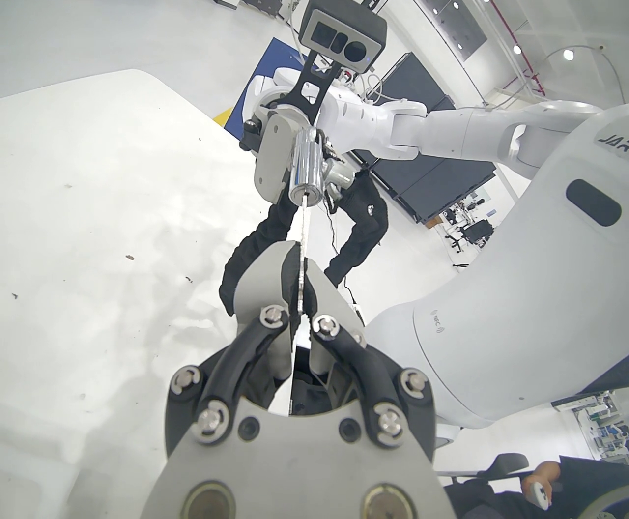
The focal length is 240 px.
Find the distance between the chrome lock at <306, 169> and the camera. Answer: 12.9 cm
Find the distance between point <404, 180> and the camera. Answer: 403.7 cm
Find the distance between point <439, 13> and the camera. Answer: 419.3 cm
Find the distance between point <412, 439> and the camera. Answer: 5.5 cm
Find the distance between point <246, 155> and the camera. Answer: 67.2 cm
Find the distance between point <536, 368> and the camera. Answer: 25.7 cm
